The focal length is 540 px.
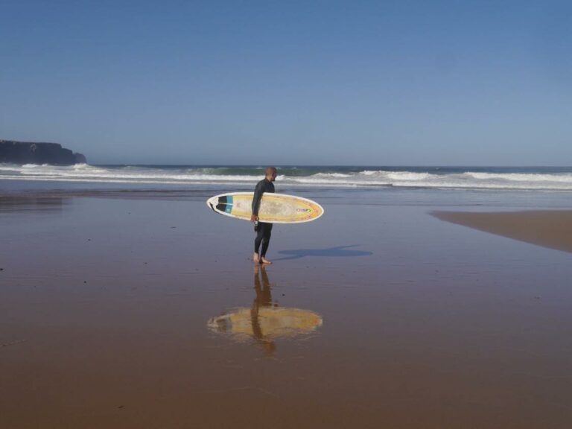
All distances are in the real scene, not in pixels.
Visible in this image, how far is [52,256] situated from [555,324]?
21.7 ft

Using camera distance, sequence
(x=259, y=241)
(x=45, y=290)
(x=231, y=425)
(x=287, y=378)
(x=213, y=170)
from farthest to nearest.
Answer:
1. (x=213, y=170)
2. (x=259, y=241)
3. (x=45, y=290)
4. (x=287, y=378)
5. (x=231, y=425)

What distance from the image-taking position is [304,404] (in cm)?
320

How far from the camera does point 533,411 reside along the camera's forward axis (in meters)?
3.15

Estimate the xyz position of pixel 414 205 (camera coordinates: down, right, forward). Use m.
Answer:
(-0.32, 4.37, 18.22)

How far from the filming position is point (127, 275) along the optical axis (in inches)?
264

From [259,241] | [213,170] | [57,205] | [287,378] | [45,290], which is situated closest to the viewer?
[287,378]

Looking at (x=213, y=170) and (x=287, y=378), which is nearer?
(x=287, y=378)

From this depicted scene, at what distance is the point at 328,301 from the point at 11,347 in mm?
2969

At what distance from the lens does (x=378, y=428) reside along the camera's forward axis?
2.96 m

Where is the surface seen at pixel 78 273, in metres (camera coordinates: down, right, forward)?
(0.75, -2.63, 6.78)

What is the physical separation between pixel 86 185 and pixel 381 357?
29.1 metres

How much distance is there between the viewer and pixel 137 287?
612 cm

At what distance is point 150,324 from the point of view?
15.5 feet

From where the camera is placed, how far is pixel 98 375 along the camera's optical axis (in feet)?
11.7

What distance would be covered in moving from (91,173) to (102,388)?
58.3 metres

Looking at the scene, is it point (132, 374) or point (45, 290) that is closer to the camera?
point (132, 374)

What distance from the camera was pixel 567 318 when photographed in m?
5.04

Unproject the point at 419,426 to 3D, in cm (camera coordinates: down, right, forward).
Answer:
(118, 74, 298)

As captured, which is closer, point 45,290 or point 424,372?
point 424,372

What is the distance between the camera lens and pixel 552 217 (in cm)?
1408

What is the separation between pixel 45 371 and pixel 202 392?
115 centimetres

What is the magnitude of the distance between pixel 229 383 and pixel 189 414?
0.45 meters
